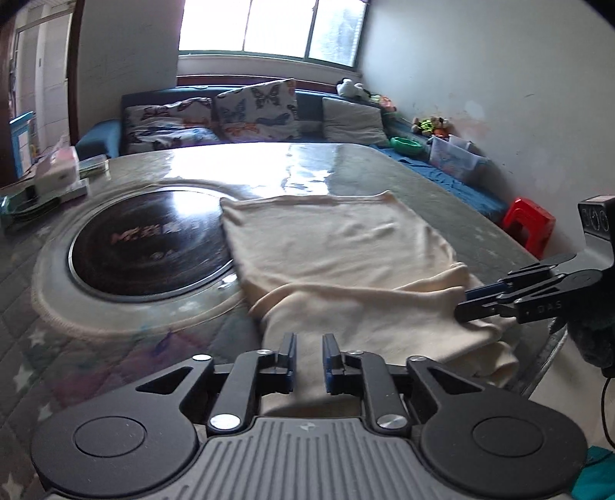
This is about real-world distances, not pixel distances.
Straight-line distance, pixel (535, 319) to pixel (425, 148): 2.33 m.
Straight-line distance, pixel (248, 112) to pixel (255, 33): 1.31 m.
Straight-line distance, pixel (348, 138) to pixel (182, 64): 1.69 m.
